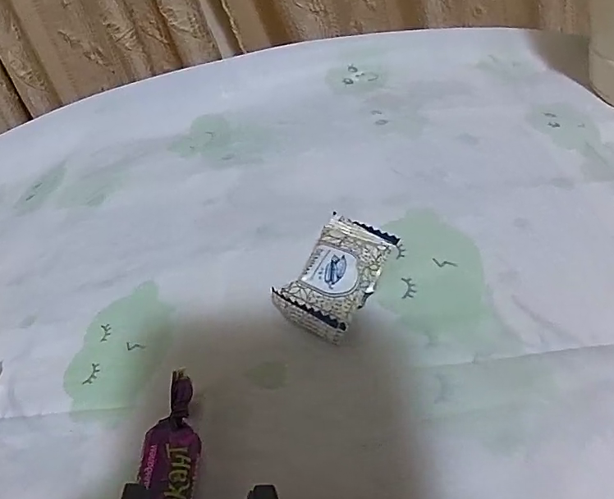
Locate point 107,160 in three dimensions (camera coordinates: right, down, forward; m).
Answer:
(-0.137, -0.068, 0.336)

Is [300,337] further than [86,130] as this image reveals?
No

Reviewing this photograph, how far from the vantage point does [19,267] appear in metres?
0.25

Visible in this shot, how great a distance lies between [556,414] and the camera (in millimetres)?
129

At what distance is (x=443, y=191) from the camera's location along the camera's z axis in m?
0.23

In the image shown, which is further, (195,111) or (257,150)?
(195,111)

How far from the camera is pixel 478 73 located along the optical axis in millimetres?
336

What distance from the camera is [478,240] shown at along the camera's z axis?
0.640 ft

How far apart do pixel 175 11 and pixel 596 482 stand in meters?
0.78

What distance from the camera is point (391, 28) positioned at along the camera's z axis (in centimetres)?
80.0

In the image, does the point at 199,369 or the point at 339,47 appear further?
the point at 339,47

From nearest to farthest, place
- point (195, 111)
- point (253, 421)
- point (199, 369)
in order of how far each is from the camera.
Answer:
point (253, 421), point (199, 369), point (195, 111)

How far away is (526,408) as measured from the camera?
0.13m

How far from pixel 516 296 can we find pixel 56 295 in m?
0.20

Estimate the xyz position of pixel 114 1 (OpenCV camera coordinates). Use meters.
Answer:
(-0.263, -0.400, 0.672)

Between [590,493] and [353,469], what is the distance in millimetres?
68

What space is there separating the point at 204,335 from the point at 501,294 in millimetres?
109

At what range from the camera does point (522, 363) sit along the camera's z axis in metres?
0.14

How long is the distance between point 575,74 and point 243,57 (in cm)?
25.0

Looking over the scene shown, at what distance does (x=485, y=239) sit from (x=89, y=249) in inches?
7.50

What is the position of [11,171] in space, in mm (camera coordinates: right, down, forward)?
(-242, -78, 373)

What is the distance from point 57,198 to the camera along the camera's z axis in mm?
310

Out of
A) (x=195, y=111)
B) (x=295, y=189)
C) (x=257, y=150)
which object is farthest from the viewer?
(x=195, y=111)
